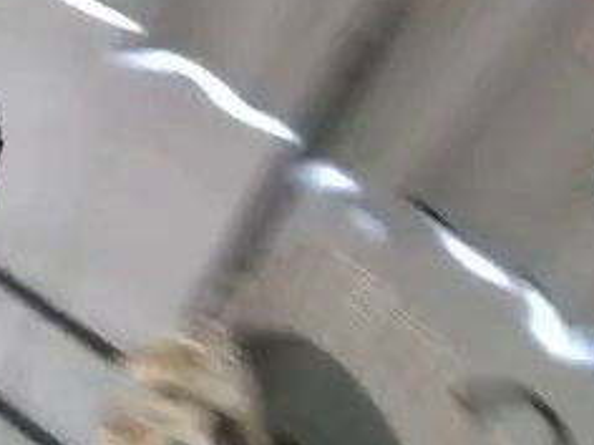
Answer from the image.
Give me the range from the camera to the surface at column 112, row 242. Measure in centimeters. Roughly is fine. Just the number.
136
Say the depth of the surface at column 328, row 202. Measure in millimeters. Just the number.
1641
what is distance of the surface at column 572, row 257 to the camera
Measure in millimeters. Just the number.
1613
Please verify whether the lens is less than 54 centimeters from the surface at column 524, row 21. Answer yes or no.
no
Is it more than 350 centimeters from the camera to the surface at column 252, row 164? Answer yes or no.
no
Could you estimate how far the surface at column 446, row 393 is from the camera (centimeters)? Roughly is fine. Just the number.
90
